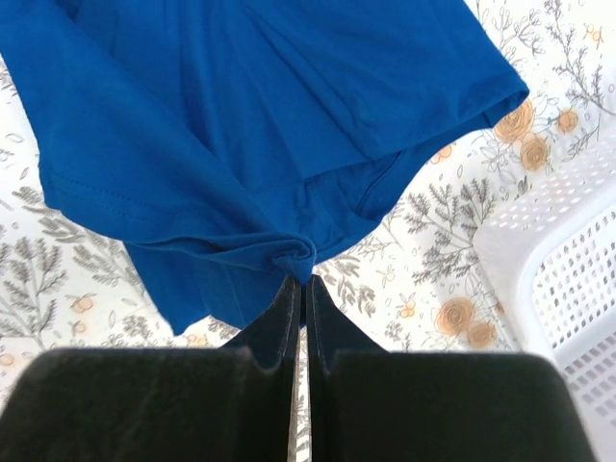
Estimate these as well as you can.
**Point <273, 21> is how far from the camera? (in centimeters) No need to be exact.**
Roughly 24 centimeters from the viewpoint.

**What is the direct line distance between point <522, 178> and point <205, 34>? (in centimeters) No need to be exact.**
About 28 centimeters.

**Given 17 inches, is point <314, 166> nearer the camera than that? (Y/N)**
Y

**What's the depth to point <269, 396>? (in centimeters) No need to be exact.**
Depth: 5 centimeters.

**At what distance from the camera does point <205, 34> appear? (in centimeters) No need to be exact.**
23 centimeters or so.

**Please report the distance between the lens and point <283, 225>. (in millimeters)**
Depth: 272 millimeters.

